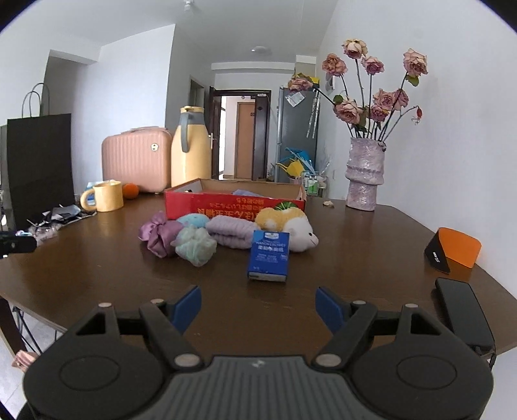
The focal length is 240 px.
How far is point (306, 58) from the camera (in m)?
3.17
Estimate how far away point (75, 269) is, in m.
0.31
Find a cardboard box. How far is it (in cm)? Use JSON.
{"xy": [209, 197], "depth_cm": 52.6}
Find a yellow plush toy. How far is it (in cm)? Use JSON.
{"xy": [284, 217], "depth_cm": 46.0}
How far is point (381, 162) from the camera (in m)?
0.69
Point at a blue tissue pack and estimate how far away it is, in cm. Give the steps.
Pixel: (270, 247)
Endpoints: (250, 254), (288, 257)
Span in pixels = sqrt((288 - 250)**2 + (257 - 254)**2) = 38 px
True span ~ 5.2 cm
Distance from the camera = focal length * true span / span in pixels = 240 * 5.2 / 38 = 32.8 cm
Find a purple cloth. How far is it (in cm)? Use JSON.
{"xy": [160, 231], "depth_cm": 37.4}
